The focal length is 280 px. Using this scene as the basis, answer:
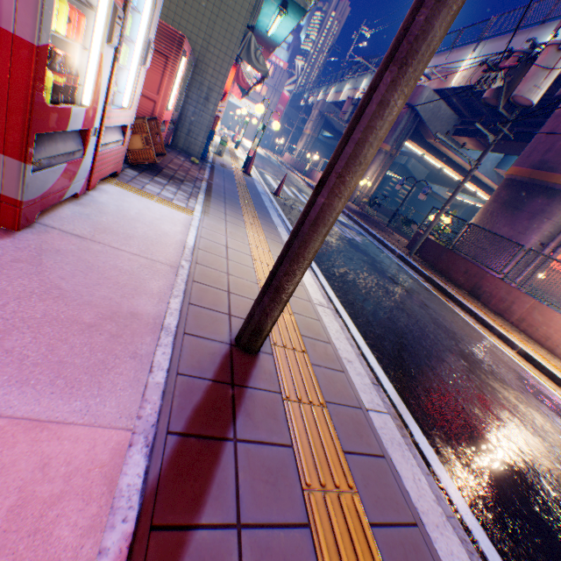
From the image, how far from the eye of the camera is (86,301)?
1695 millimetres

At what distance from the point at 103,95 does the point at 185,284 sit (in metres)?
1.78

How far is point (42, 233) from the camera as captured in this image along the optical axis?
80.0 inches

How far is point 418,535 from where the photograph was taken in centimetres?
142

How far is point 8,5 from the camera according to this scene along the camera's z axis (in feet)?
4.47

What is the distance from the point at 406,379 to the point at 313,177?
91.6 feet

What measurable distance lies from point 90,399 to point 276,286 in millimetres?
1088

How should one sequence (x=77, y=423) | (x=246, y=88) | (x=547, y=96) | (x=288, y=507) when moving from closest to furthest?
(x=77, y=423), (x=288, y=507), (x=246, y=88), (x=547, y=96)

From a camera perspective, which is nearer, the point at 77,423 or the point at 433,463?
the point at 77,423

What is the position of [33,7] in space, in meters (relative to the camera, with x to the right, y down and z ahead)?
(-1.21, -1.34, 1.38)

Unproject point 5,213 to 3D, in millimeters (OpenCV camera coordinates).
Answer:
(-1765, -431, 1802)

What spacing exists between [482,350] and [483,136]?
19569 millimetres

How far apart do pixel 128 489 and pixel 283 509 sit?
0.65 meters

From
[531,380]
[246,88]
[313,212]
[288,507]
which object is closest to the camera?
[288,507]

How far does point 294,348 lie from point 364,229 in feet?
42.1

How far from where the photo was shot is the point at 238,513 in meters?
1.14

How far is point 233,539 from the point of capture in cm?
106

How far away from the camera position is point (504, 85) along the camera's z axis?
31.4 ft

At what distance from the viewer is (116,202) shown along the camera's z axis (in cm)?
303

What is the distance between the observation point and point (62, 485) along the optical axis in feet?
3.17

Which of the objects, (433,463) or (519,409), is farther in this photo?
(519,409)

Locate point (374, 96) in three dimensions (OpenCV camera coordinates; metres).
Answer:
(0.46, -0.89, 1.36)

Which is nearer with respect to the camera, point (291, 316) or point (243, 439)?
point (243, 439)
